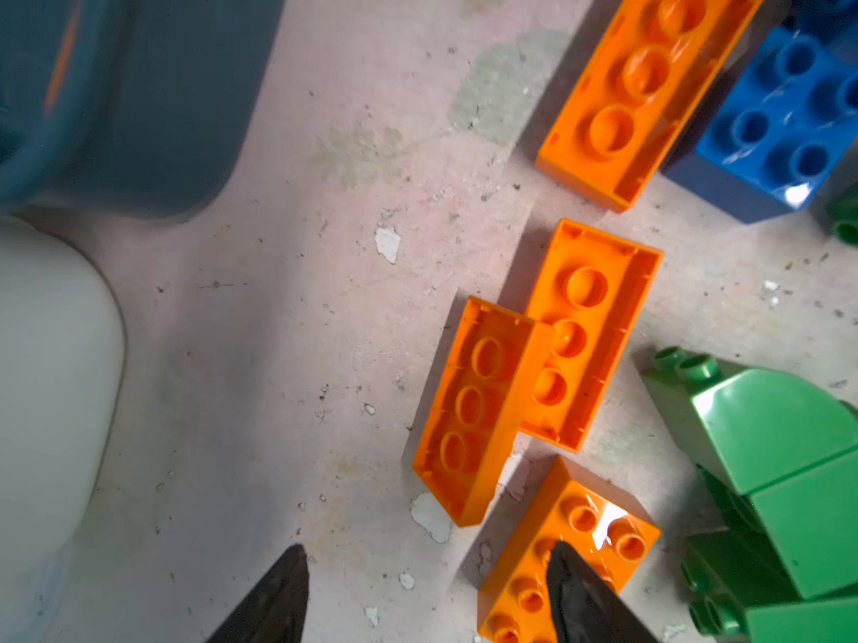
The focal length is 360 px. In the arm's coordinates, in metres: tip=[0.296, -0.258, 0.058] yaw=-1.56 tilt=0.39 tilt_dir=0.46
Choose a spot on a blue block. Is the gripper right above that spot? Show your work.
Blue block: at (756, 162)
Where the gripper would land: (438, 498)
Offset right in the picture: about 0.087 m
Offset up in the picture: about 0.097 m
Picture right, in the arm's axes = (cos(yaw), sin(yaw)) = (cos(-1.56), sin(-1.56)) = (0.011, -1.000)
Picture up, in the arm's axes = (-sin(yaw), cos(yaw)) = (1.000, 0.011)
Move = offset right * picture right + offset up * picture up = 0.087 * (0.011, -1.000) + 0.097 * (1.000, 0.011) = (0.098, -0.086) m
Target = tip + move = (0.296, -0.258) + (0.098, -0.086) = (0.394, -0.344) m
Length of the move = sqrt(0.098^2 + (-0.086)^2) = 0.130 m
Lined up (within 0.02 m)? 0.130 >= 0.02, so no
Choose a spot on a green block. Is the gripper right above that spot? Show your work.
Green block: at (752, 608)
Where the gripper would land: (438, 498)
Offset right in the picture: about 0.090 m
Offset up in the picture: about -0.017 m
Picture right, in the arm's axes = (cos(yaw), sin(yaw)) = (cos(-1.56), sin(-1.56)) = (0.011, -1.000)
Picture up, in the arm's axes = (-sin(yaw), cos(yaw)) = (1.000, 0.011)
Move = offset right * picture right + offset up * picture up = 0.090 * (0.011, -1.000) + (-0.017) * (1.000, 0.011) = (-0.016, -0.090) m
Target = tip + move = (0.296, -0.258) + (-0.016, -0.090) = (0.280, -0.348) m
Length of the move = sqrt((-0.016)^2 + (-0.090)^2) = 0.091 m
Lined up (within 0.02 m)? 0.091 >= 0.02, so no
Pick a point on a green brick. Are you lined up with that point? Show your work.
Green brick: at (752, 423)
Where the gripper would land: (438, 498)
Offset right in the picture: about 0.084 m
Offset up in the picture: about 0.033 m
Picture right, in the arm's axes = (cos(yaw), sin(yaw)) = (cos(-1.56), sin(-1.56)) = (0.011, -1.000)
Picture up, in the arm's axes = (-sin(yaw), cos(yaw)) = (1.000, 0.011)
Move = offset right * picture right + offset up * picture up = 0.084 * (0.011, -1.000) + 0.033 * (1.000, 0.011) = (0.034, -0.084) m
Target = tip + move = (0.296, -0.258) + (0.034, -0.084) = (0.330, -0.342) m
Length of the move = sqrt(0.034^2 + (-0.084)^2) = 0.091 m
Lined up (within 0.02 m)? 0.091 >= 0.02, so no
